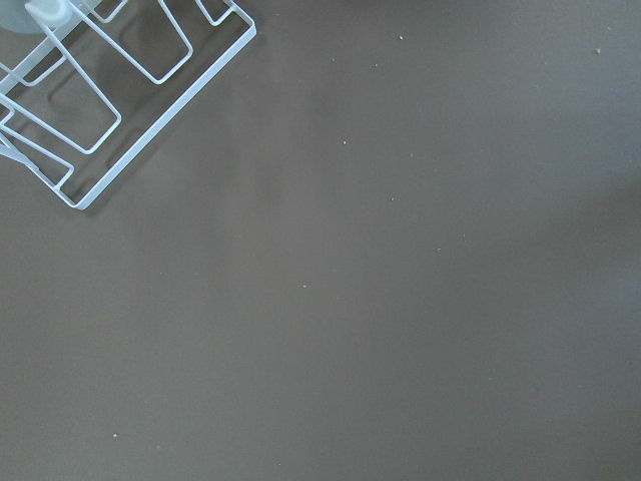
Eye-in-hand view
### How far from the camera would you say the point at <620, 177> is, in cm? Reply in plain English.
In this image, the depth of the point at <620, 177> is roughly 41.2 centimetres.

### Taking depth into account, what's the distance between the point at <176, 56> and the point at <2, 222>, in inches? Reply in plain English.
Measured point to point, the point at <176, 56> and the point at <2, 222> are 8.4 inches apart.

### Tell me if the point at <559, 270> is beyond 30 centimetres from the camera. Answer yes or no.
yes

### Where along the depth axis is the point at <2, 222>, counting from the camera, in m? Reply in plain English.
Along the camera's viewing axis, the point at <2, 222> is 0.407 metres out.

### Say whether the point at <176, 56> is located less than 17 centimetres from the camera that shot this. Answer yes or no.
no

